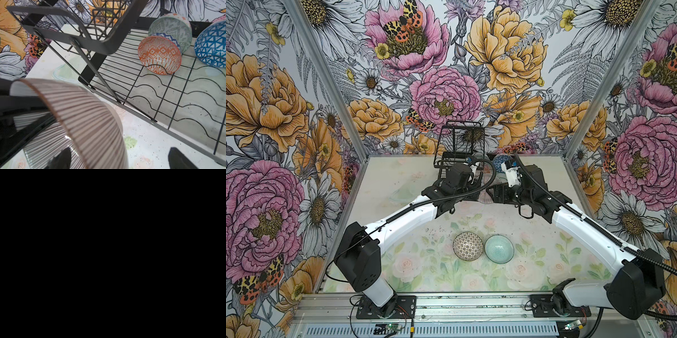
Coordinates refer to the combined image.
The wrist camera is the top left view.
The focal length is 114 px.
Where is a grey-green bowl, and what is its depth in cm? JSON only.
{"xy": [172, 29], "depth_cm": 34.0}
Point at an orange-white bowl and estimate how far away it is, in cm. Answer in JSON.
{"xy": [159, 58], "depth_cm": 34.8}
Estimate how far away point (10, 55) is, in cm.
55.3
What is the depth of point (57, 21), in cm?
69.3
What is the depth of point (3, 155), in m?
0.09
